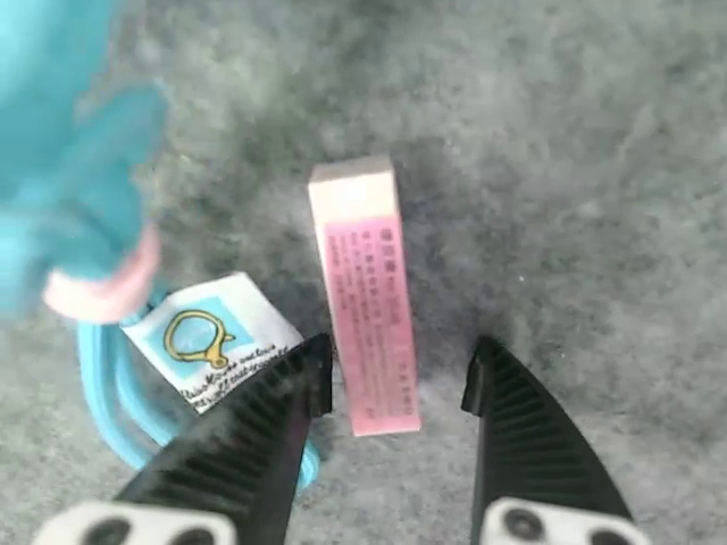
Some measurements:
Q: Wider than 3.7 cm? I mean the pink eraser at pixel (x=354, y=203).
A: No
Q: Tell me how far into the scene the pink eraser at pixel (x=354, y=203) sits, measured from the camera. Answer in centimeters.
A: 9.3
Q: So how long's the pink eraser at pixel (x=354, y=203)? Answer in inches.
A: 2.3
